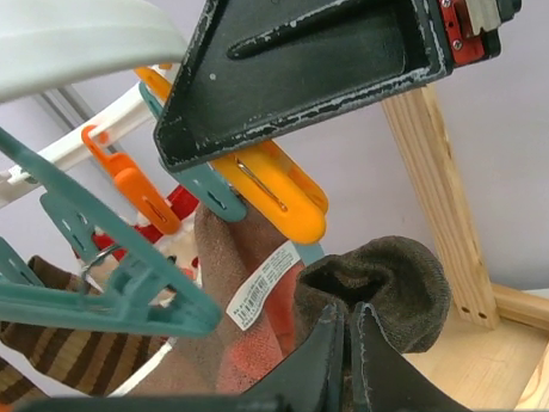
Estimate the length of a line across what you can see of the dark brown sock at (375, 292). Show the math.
Physical size ≈ 5.0 cm
Edge pixels: (298, 286), (450, 298)
Apparent size = sqrt((450 - 298)^2 + (298 - 286)^2) = 152 px
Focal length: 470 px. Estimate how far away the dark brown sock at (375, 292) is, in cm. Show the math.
Distance from the camera = focal length * physical size / apparent size = 470 * 5.0 / 152 = 15.5 cm
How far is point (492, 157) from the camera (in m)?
0.481
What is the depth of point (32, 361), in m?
0.316
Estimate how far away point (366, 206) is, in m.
0.574
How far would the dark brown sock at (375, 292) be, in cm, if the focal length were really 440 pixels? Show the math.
Distance from the camera = focal length * physical size / apparent size = 440 * 5.0 / 152 = 14.5 cm
